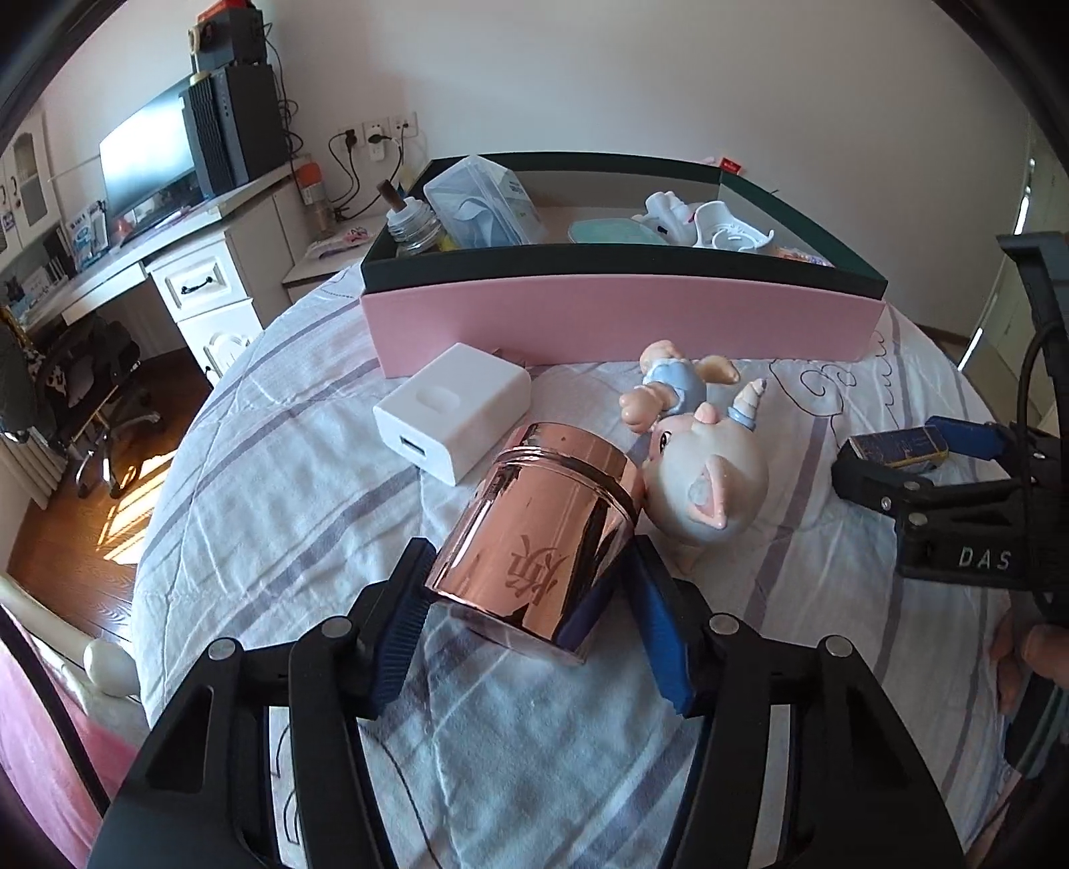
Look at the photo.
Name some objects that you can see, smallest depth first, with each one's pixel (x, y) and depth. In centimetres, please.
1. white charger adapter: [447, 416]; 14.1 cm
2. pink storage box: [538, 320]; 17.2 cm
3. clear plastic box: [479, 202]; 17.3 cm
4. green round lid: [613, 230]; 20.2 cm
5. white plastic toy: [667, 215]; 21.7 cm

